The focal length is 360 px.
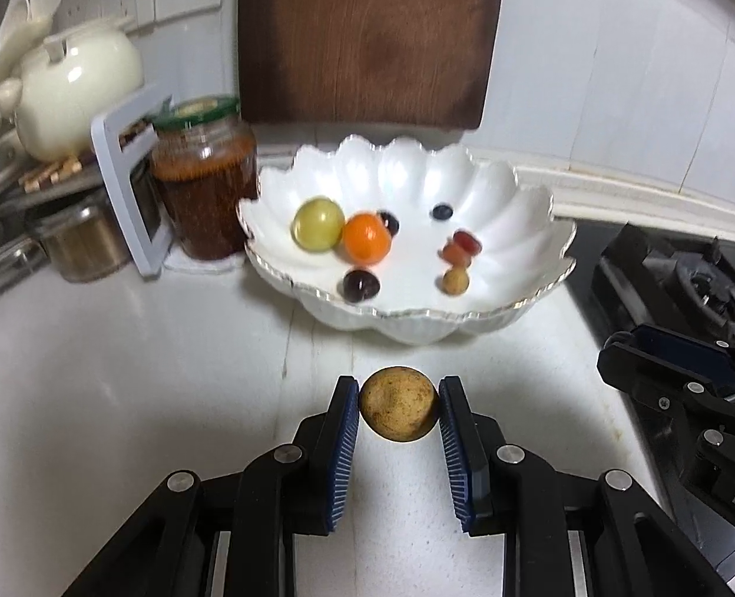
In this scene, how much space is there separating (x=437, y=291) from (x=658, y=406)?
214 millimetres

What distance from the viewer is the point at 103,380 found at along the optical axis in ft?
0.771

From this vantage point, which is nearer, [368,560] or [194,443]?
[368,560]

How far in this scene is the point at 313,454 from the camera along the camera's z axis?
80 millimetres

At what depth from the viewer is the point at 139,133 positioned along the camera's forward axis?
26.8 centimetres

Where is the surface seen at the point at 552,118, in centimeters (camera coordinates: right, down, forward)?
(23.3, -23.2, 37.8)

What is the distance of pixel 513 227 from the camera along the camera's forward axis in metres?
0.341

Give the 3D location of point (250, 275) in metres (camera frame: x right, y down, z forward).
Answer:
(-0.110, -0.021, 0.326)

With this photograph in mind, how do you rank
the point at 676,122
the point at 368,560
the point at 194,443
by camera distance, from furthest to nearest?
the point at 676,122
the point at 194,443
the point at 368,560

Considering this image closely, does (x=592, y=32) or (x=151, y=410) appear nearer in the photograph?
(x=151, y=410)

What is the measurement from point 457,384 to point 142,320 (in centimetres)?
28.8

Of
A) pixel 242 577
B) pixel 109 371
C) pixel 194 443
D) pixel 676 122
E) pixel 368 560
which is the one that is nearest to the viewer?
pixel 242 577

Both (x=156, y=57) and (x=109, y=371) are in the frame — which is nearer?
(x=109, y=371)

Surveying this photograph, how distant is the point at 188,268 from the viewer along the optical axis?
32.8 cm

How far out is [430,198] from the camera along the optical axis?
0.400m

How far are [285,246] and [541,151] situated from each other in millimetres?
351

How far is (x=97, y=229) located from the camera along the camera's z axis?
28.3cm

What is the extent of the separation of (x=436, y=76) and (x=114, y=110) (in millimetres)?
311

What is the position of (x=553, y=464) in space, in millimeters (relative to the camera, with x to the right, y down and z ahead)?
(119, 110, 196)

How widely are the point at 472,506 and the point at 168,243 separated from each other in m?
0.374

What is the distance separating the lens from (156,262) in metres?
0.310

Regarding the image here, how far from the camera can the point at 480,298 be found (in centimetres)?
29.0

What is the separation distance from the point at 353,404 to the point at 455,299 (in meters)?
0.198
